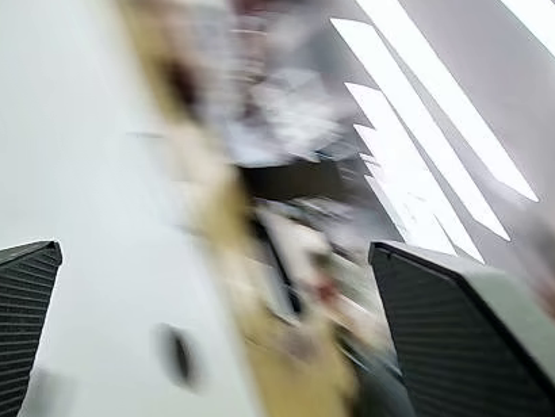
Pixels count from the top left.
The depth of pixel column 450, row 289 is 0.07 metres.
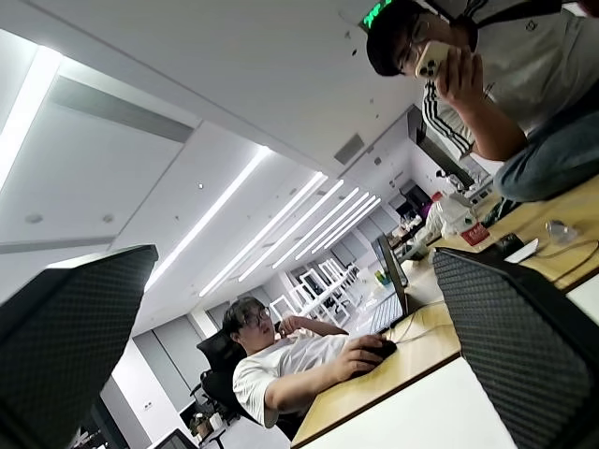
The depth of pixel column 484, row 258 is 0.06 metres.
